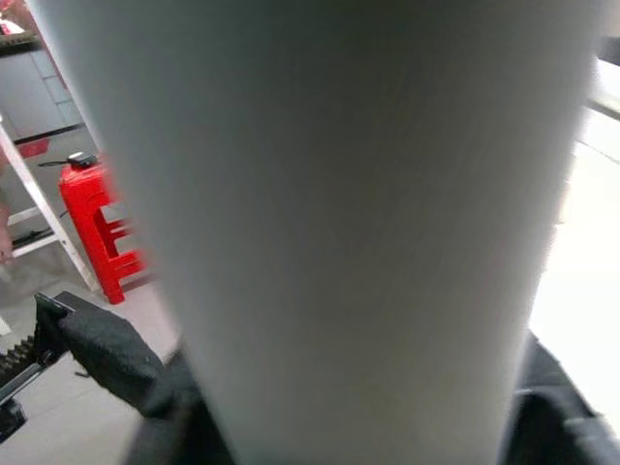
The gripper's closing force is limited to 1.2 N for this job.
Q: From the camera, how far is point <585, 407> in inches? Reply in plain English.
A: The distance from the camera to point <585, 407> is 2.5in.
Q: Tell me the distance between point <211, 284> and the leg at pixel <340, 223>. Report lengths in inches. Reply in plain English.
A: Going straight from point <211, 284> to the leg at pixel <340, 223> covers 0.8in.
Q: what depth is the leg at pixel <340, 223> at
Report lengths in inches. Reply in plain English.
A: From the viewpoint of this photo, the leg at pixel <340, 223> is 1.9in away.
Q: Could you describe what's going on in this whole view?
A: A smooth, pale grey object that narrows towards the bottom fills most of the view, very close to the camera, with dark gripper parts around its lower end. Behind it on the left are a red item and a white slanted frame that looks like a ladder. The right side is very bright and washed out.
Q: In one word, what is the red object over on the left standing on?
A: Floor
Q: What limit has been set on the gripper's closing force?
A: The closing force is limited to 1.2 N.
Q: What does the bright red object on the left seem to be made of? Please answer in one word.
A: Plastic
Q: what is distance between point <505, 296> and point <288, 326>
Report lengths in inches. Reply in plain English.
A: Straight-line distance, point <505, 296> to point <288, 326>: 1.2in.
